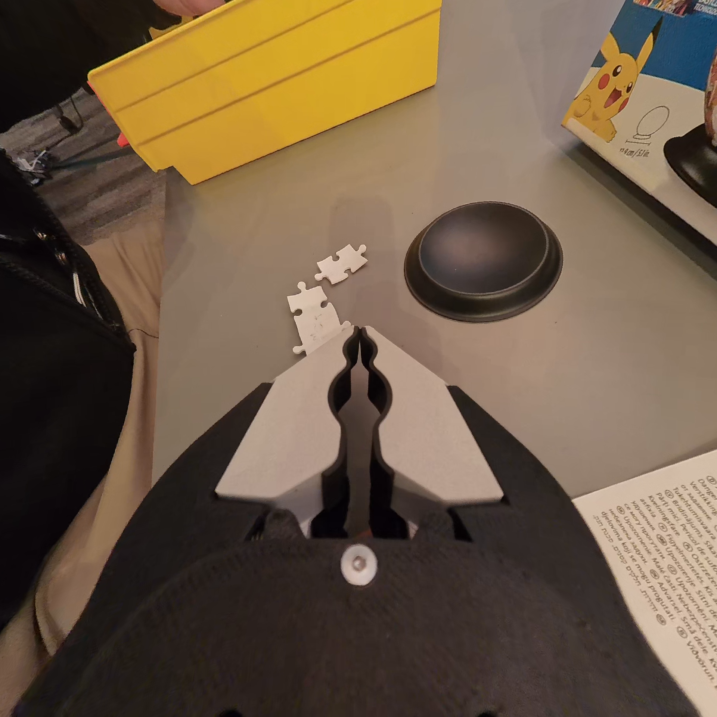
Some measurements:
### how far is it the surface at [366, 16] to the puzzle box at [640, 77]
Measure in millimetres.
About 192 millimeters.

### between the instruction sheet at [659, 562] and the black round stand at [483, 260] which is further from camera
The black round stand.

### quick q: the yellow bin at [271, 85] farther from cam than the grey table at [504, 388]? Answer yes or no.
Yes.

### Quick one: depth of the puzzle box at [640, 77]? Measure in millimetres.
About 154 millimeters.

